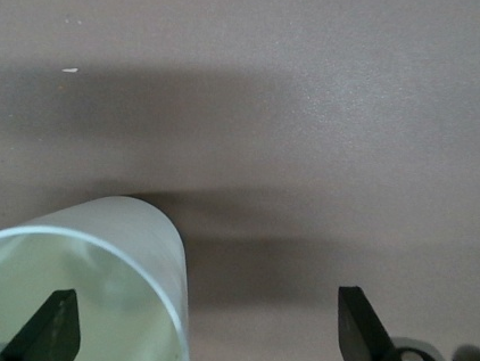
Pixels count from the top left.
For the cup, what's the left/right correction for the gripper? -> left 0.022 meters
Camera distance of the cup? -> 0.112 meters
